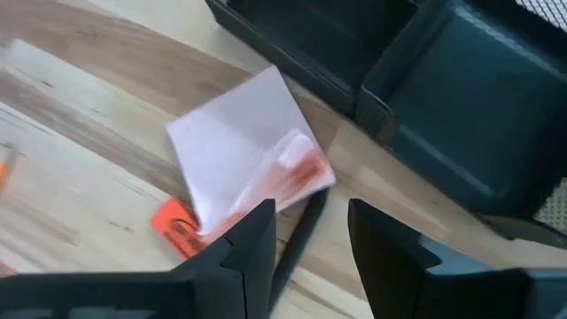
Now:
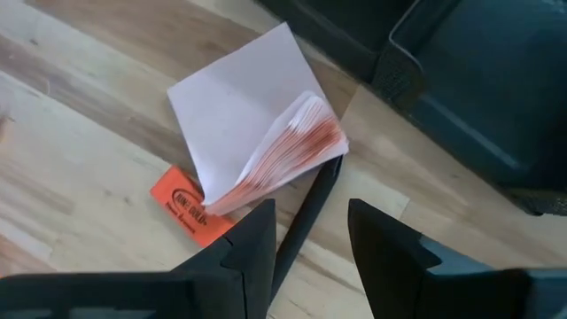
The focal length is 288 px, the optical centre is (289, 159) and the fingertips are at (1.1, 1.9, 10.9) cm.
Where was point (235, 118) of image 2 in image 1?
[229, 152]
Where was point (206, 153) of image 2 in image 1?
[203, 185]
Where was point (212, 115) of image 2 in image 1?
[208, 149]
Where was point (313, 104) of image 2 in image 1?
[299, 141]
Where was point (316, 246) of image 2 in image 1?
[307, 273]
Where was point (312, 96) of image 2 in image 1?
[299, 133]
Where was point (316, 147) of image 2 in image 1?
[304, 179]
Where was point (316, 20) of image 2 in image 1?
[300, 65]
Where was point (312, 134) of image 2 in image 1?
[299, 167]
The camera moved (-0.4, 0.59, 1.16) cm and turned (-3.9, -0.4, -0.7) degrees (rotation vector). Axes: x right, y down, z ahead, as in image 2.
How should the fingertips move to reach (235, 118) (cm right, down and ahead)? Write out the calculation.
Same point in image 1: (229, 152)
Lens distortion: small
With the camera's turn undone = (229, 152) rotated by (3.9, 0.4, 0.7) degrees = (231, 132)
Shift in y = 132 - 118 = 14 px
Pixels from centre = 132 - 159 = -27 px
Depth = (focal length * move down - pixels from centre * move ahead) / shift = (288 * 0.59 - (-27) * 1.16) / 14 = (169.92 - (-31.32)) / 14 = 201.24 / 14 = 14.4 cm
Right of the camera = (x - centre x) * depth / focal length = (235 - 289) * 14.4 / 288 = -2.7 cm
Down from the camera = (y - centre y) * depth / focal length = (118 - 159) * 14.4 / 288 = -2.0 cm
Offset = (right, down, depth) - fingertips = (-2.7, -2.0, 14.4) - (1.1, 1.9, 10.9) = (-3.8, -3.9, 3.5) cm
Is that point where the fingertips would close? no
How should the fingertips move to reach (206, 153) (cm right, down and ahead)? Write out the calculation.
Same point in image 1: (203, 185)
Lens distortion: small
With the camera's turn undone = (203, 185) rotated by (3.9, 0.4, 0.7) degrees = (205, 164)
Shift in y = 164 - 153 = 11 px
Pixels from centre = 164 - 159 = 5 px
Depth = (focal length * move down - pixels from centre * move ahead) / shift = (288 * 0.59 - 5 * 1.16) / 11 = (169.92 - 5.8) / 11 = 164.12 / 11 = 14.9 cm
Right of the camera = (x - centre x) * depth / focal length = (206 - 289) * 14.9 / 288 = -4.3 cm
Down from the camera = (y - centre y) * depth / focal length = (153 - 159) * 14.9 / 288 = -0.3 cm
Offset = (right, down, depth) - fingertips = (-4.3, -0.3, 14.9) - (1.1, 1.9, 10.9) = (-5.4, -2.2, 4.0) cm
Is that point where the fingertips would close? no
